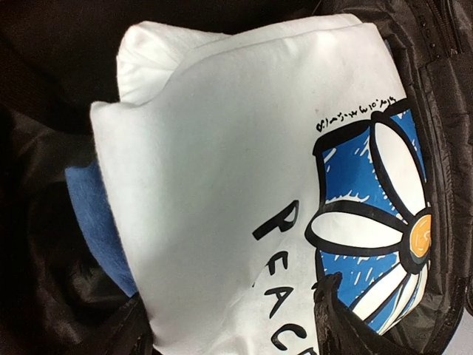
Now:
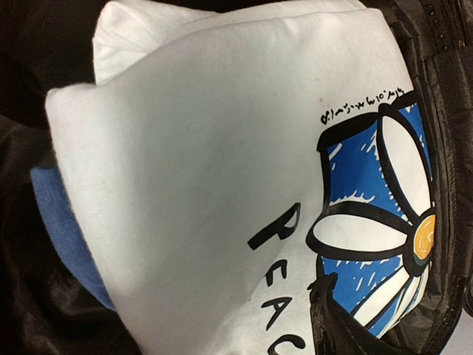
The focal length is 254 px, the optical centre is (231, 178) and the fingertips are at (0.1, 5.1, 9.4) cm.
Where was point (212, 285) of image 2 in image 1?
[221, 268]
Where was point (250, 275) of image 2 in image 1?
[254, 263]
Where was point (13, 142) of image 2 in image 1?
[40, 145]
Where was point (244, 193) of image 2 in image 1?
[249, 190]
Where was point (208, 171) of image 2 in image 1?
[219, 170]
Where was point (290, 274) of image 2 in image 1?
[290, 265]
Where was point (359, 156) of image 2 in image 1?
[353, 159]
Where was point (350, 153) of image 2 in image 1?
[344, 157]
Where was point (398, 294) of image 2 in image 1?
[396, 290]
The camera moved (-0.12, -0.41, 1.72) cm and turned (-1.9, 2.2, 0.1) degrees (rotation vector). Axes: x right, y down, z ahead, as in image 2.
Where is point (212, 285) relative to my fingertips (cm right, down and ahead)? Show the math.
Match in image 1: (221, 268)
Lens distortion: too large to triangulate
Estimated depth: about 9.5 cm
Right of the camera: about -0.8 cm
Down from the camera: about 4.3 cm
From the fingertips = (right, down, depth) - fingertips = (-0.8, 4.3, 9.5) - (0.1, 5.1, 9.4) = (-0.9, -0.8, 0.1) cm
Between the fingers? yes
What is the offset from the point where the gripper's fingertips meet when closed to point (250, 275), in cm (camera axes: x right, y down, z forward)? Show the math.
Match in image 1: (254, 263)
Lens distortion: small
Without the rotation = (254, 263) rotated by (1.9, -2.2, -0.1) degrees = (244, 253)
Shift in y = 253 - 275 = -22 px
Pixels from centre = 253 - 178 = 75 px
Depth = (focal length * move down - pixels from centre * move ahead) / shift = (254 * (-0.41) - 75 * 1.72) / (-22) = (-104.14 - 129) / (-22) = -233.14 / (-22) = 10.6 cm
Right of the camera: about 0.8 cm
Down from the camera: about 4.3 cm
From the fingertips = (right, down, depth) - fingertips = (0.8, 4.3, 10.6) - (0.1, 5.1, 9.4) = (0.7, -0.8, 1.2) cm
Between the fingers? maybe
